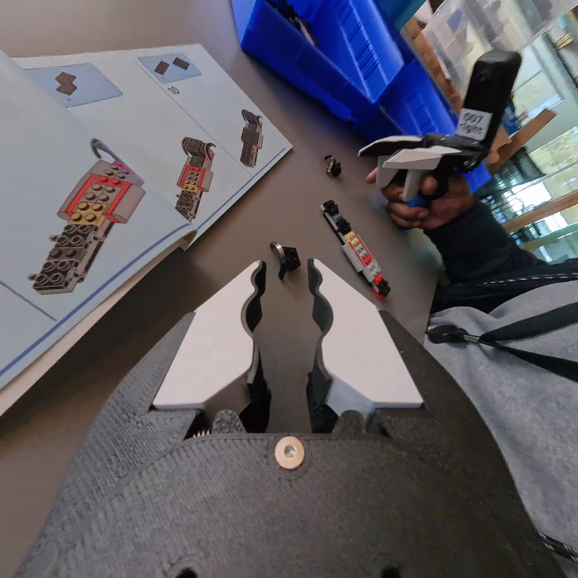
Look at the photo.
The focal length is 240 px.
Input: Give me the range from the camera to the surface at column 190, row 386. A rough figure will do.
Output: 7 cm
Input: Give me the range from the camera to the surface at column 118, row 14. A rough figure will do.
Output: 19 cm
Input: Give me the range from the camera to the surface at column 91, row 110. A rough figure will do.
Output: 15 cm
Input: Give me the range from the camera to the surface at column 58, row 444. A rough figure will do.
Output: 9 cm
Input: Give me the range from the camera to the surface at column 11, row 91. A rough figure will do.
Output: 9 cm
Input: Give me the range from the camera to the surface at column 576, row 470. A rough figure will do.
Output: 16 cm
